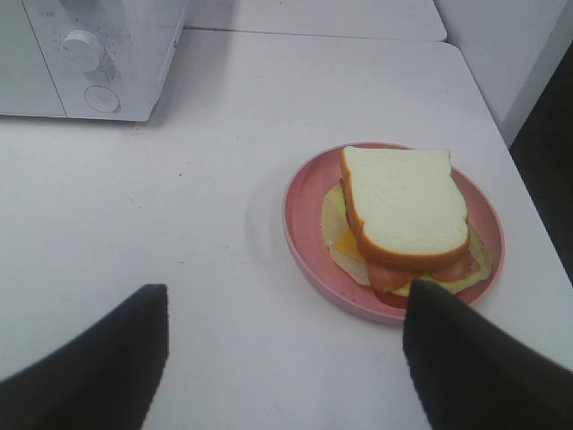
Question: If I wanted my jaws lined up with the pink plate at (x=309, y=202), how far would I slide sideways?
Answer: Right: 2.9 centimeters.

Question: Estimate how much forward motion is left before the fingertips draw even with the pink plate at (x=309, y=202).
Answer: 32.0 centimeters.

